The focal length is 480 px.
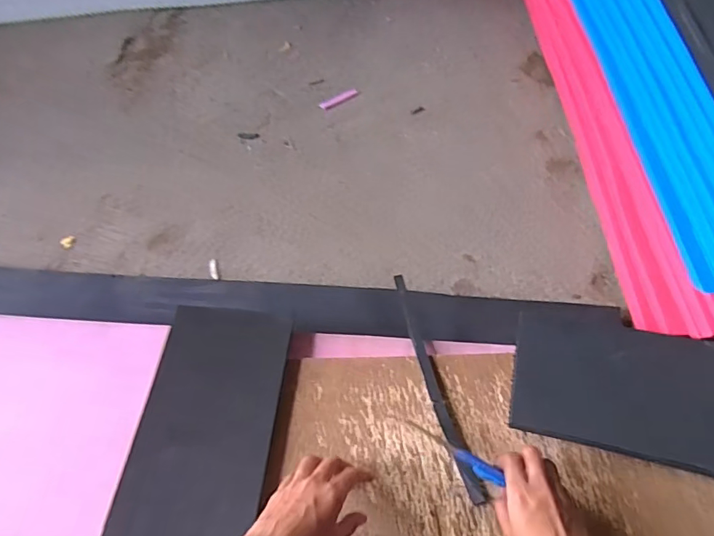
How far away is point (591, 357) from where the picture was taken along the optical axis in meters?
0.548

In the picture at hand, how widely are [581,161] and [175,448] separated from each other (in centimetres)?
72.4

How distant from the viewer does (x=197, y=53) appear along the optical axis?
1.094 m

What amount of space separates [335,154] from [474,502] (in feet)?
2.054

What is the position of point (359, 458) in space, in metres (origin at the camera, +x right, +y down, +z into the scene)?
(0.002, 0.203, 0.509)

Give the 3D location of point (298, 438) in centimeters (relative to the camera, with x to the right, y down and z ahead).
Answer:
(-6.4, 18.7, 52.2)

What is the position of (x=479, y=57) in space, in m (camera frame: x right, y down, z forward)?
(0.264, -0.452, 1.024)

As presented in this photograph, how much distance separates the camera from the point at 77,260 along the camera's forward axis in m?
0.782

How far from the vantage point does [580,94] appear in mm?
782

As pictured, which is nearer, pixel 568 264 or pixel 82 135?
pixel 568 264

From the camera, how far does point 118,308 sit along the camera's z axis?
29.39 inches

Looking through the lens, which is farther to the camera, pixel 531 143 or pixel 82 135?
pixel 82 135

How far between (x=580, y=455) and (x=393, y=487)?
0.197 m

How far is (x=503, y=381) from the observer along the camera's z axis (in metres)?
0.539

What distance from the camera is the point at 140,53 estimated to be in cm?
110.4

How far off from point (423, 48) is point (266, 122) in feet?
1.332

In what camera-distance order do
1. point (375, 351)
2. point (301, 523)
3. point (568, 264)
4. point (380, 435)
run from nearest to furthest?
1. point (301, 523)
2. point (380, 435)
3. point (375, 351)
4. point (568, 264)

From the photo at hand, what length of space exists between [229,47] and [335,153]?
435 mm

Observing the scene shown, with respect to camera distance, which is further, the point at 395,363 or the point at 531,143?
the point at 531,143

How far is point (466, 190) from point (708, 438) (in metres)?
0.482

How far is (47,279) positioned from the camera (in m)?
0.745

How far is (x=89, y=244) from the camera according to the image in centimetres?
80.8

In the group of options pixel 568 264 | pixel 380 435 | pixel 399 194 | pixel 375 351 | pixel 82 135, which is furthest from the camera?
pixel 82 135
